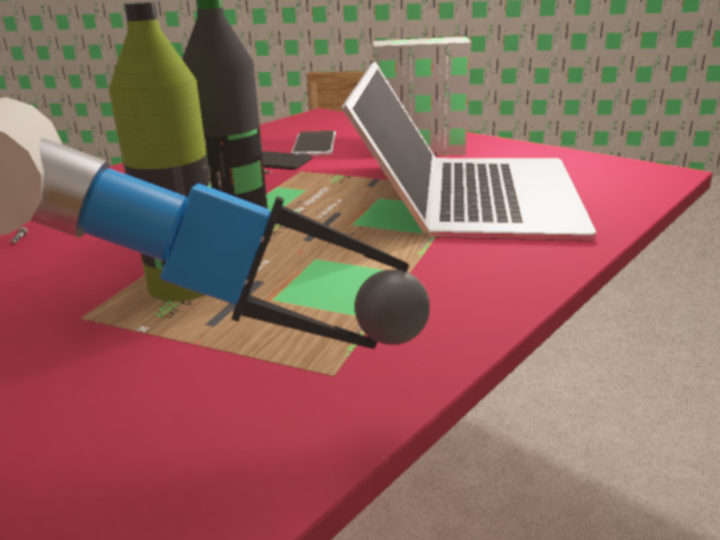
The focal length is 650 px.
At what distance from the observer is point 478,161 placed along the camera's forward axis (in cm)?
110.4

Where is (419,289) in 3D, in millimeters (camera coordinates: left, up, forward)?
(-45, -14, 483)

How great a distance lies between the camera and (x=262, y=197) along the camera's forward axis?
82.3 centimetres

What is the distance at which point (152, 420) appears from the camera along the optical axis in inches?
21.27

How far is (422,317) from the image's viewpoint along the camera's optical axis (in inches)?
18.90

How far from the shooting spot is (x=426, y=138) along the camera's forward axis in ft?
3.82

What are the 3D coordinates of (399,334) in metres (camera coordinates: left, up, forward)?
(-0.029, -0.047, 0.477)

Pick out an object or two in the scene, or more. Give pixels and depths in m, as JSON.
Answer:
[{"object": "box", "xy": [431, 87], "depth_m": 1.123}, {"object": "phone", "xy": [314, 142], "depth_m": 1.263}, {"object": "bottle", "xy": [226, 103], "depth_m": 0.743}]

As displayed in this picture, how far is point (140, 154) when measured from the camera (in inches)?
25.44

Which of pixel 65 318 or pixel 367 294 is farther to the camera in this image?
pixel 65 318

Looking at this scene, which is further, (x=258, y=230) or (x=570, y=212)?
(x=570, y=212)

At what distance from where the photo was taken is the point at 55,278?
2.571 ft

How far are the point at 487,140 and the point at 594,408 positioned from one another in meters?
0.96

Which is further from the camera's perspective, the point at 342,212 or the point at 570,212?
the point at 342,212

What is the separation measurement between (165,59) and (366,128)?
0.28 m

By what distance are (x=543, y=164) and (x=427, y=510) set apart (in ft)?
2.90

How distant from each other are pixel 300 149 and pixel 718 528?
123.9 centimetres

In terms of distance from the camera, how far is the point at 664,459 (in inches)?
65.57
